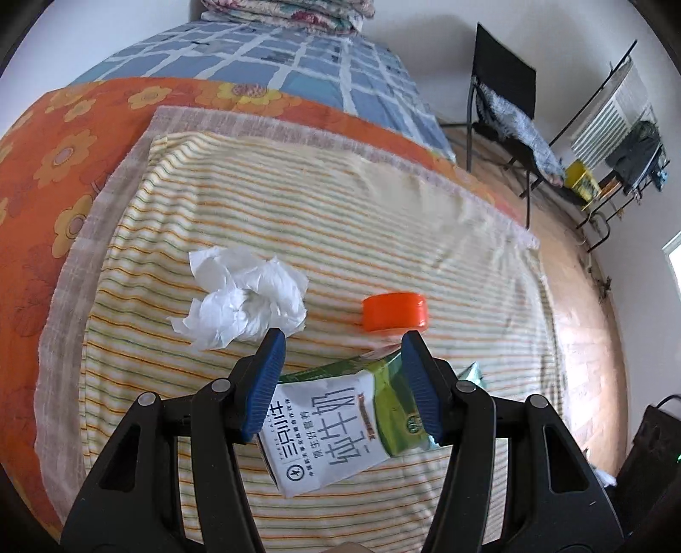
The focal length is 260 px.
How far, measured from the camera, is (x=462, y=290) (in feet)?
0.83

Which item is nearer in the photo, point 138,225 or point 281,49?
point 138,225

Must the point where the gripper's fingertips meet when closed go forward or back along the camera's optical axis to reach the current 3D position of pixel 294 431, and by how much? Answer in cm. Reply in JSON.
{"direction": "back", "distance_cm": 2.3}

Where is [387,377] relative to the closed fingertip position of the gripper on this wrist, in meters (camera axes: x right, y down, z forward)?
(0.026, 0.026, 0.007)

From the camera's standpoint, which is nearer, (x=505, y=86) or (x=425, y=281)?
(x=425, y=281)

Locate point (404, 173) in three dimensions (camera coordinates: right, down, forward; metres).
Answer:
(0.079, -0.119, 0.308)

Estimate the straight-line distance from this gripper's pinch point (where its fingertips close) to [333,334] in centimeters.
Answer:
5.2

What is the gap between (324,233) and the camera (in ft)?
0.72

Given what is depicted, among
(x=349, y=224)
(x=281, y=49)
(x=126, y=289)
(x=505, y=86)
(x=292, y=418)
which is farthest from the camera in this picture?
(x=505, y=86)

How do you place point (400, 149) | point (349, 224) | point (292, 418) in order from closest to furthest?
point (292, 418), point (349, 224), point (400, 149)

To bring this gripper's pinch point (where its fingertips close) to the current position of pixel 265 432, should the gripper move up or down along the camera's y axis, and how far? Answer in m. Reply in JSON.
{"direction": "down", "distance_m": 0.042}

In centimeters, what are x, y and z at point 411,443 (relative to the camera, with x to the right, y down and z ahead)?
(4.1, 10.2, 12.4)

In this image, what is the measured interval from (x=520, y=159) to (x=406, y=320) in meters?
0.94

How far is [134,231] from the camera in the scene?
0.15 m

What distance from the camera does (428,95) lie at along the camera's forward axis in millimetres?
1347

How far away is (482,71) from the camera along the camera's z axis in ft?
2.98

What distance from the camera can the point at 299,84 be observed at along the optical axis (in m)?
0.43

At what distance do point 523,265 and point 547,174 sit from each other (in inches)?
33.88

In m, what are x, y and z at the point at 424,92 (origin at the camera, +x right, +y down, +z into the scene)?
(0.525, -1.117, 1.333)

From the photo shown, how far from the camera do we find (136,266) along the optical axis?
0.462ft

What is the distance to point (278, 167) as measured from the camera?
23.4 centimetres

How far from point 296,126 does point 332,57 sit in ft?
1.95

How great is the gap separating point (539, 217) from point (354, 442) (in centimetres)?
192.6

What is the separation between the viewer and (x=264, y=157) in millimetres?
233

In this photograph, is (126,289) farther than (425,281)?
No

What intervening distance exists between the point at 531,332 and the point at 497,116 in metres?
1.00

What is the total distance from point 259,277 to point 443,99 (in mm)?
1773
